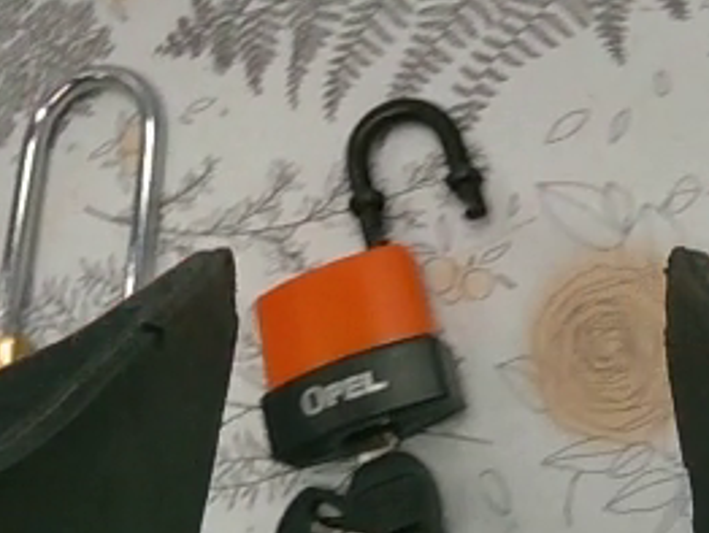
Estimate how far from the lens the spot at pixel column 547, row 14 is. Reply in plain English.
Measured from the camera, the spot at pixel column 547, row 14 is 27.5 centimeters away.
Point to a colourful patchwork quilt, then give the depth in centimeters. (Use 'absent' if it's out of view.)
absent
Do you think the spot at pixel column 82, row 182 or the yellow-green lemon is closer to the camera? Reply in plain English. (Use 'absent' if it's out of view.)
absent
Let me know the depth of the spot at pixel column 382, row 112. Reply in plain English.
The range from the camera to the spot at pixel column 382, row 112 is 28.1 centimeters.
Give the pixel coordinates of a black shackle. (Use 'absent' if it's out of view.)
column 358, row 166
